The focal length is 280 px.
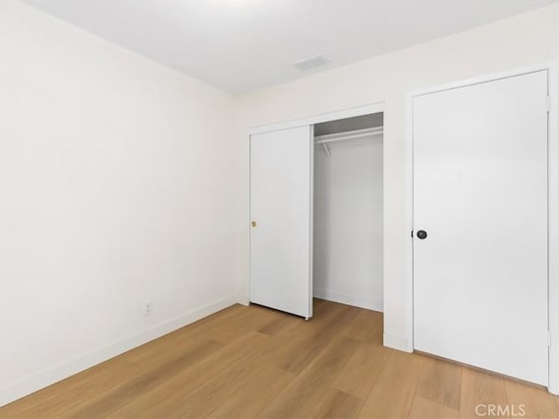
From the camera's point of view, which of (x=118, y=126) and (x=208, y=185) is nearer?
(x=118, y=126)

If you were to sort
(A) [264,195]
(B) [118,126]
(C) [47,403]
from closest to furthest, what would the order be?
(C) [47,403]
(B) [118,126]
(A) [264,195]

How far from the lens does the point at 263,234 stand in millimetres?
3294

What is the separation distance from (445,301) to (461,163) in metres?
1.07

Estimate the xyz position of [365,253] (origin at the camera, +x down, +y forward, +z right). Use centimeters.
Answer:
(53, 340, 103)

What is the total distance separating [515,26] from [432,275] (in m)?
1.85

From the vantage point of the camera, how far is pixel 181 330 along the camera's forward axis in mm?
2713

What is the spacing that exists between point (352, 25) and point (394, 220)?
5.08 ft

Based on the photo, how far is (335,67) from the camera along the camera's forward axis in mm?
2684

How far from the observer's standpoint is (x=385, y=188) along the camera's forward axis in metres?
2.47

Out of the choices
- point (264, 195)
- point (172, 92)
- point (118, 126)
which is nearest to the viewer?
point (118, 126)

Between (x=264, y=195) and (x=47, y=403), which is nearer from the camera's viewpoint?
(x=47, y=403)

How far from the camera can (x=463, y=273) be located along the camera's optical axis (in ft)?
7.11

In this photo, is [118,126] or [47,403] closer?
[47,403]

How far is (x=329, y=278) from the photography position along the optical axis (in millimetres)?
3653

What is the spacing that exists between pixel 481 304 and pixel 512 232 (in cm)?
56

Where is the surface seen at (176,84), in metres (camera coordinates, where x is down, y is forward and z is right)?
(-1.22, 2.71, -1.02)

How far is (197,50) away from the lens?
236 centimetres

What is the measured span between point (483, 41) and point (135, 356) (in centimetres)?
359

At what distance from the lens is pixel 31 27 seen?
5.87 feet

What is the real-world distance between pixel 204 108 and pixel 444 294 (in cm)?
285

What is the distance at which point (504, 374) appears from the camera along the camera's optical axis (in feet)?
6.67

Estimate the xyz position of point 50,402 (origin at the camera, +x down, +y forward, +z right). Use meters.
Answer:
(1.21, 1.70, -1.44)
